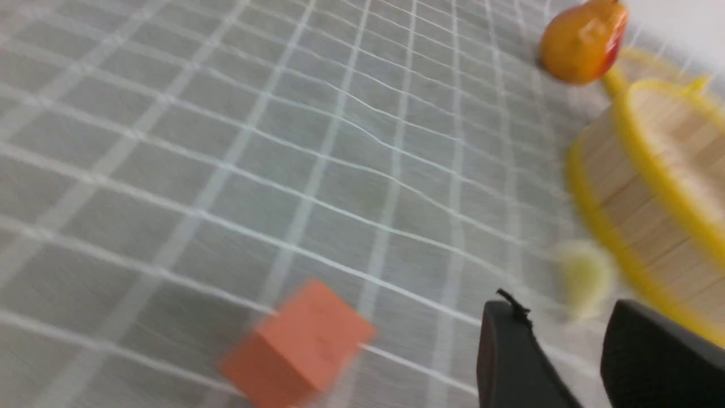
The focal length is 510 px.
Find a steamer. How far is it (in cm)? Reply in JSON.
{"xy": [634, 210], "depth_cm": 35.4}
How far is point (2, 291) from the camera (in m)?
0.171
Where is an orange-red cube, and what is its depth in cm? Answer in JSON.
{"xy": [300, 342], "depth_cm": 17.5}
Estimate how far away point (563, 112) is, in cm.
55.9
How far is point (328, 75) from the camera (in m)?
0.383
